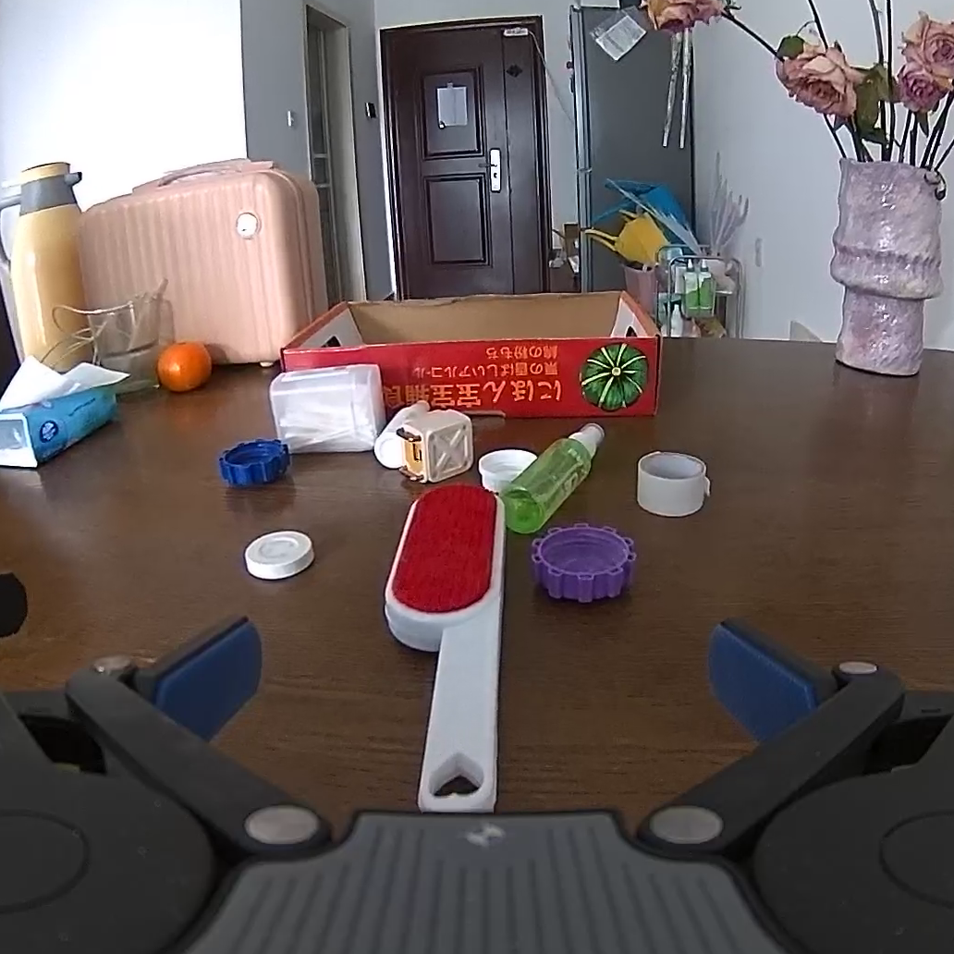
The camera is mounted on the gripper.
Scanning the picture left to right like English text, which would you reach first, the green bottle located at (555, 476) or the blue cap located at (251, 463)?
the blue cap

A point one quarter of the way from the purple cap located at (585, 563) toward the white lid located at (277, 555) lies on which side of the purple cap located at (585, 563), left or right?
left

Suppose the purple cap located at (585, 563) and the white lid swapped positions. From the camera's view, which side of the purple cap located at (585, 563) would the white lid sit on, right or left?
right

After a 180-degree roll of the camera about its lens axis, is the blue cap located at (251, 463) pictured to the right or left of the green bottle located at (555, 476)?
right

